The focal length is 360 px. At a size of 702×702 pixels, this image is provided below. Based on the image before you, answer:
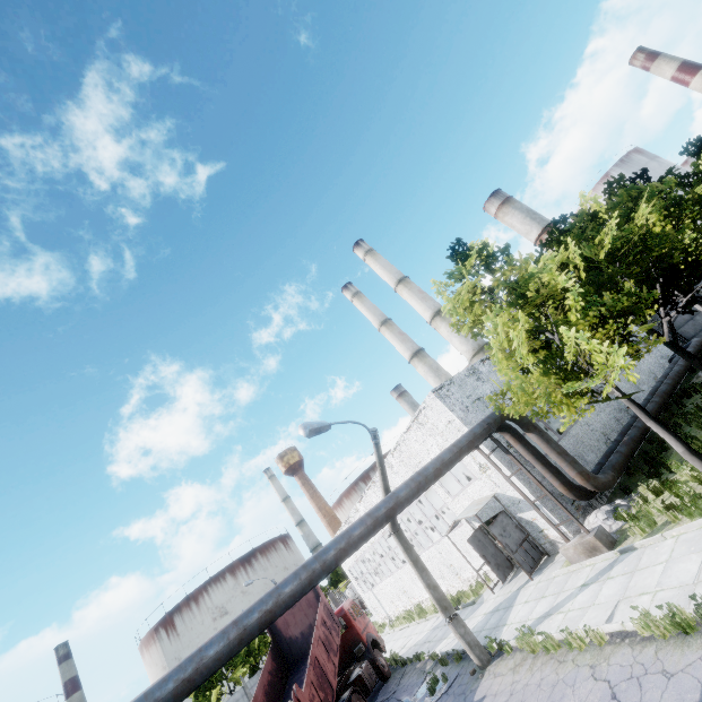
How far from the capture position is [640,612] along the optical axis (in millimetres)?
7342

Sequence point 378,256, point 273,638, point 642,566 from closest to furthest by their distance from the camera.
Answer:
point 642,566, point 273,638, point 378,256

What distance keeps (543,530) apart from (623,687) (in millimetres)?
8738

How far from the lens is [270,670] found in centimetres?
1573

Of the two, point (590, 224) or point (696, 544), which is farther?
point (590, 224)

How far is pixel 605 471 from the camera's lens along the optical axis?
13.5 meters

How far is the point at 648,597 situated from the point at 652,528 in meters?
3.04

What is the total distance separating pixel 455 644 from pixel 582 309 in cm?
1402

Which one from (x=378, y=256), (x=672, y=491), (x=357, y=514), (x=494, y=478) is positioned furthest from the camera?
(x=378, y=256)

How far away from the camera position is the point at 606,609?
880 cm

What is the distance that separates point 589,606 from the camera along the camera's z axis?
9581 millimetres

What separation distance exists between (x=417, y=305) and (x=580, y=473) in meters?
30.0

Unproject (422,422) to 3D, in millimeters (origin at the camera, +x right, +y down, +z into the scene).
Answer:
(3622, 3579, 18230)

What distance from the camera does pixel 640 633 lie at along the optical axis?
23.6 ft

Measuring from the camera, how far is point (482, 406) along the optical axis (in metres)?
17.1

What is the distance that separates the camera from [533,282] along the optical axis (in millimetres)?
11187

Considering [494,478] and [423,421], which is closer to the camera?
[494,478]

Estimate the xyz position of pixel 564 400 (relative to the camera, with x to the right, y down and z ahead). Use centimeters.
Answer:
(705, 163, 1186)

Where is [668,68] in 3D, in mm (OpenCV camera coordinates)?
(58292, -51796, 65601)

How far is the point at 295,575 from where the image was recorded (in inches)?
354

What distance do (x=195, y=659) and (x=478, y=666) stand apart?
8728 mm

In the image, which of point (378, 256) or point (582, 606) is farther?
point (378, 256)

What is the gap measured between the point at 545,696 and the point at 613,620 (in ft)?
7.54
